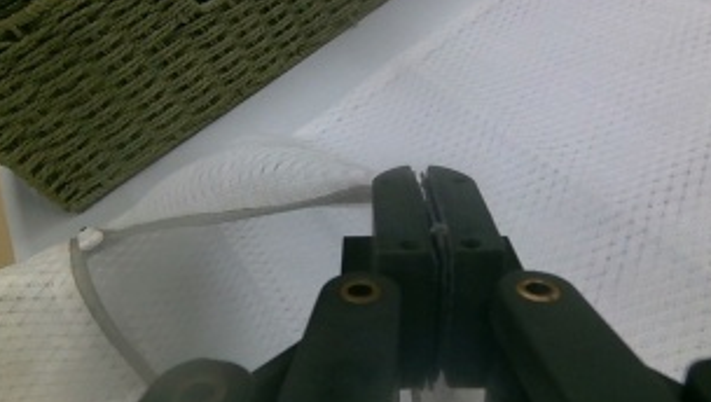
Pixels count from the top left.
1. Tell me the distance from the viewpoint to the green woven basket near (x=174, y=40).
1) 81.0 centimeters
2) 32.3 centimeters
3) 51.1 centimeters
2
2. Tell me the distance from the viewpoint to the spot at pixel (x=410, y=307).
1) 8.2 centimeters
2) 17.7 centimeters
1
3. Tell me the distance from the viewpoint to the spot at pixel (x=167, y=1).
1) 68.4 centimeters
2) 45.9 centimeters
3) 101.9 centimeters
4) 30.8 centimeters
4
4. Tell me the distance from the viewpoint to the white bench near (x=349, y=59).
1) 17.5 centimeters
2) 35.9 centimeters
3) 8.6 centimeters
2
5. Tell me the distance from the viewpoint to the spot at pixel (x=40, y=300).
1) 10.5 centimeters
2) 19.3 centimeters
2
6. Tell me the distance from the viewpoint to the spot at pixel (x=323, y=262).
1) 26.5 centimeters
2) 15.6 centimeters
1
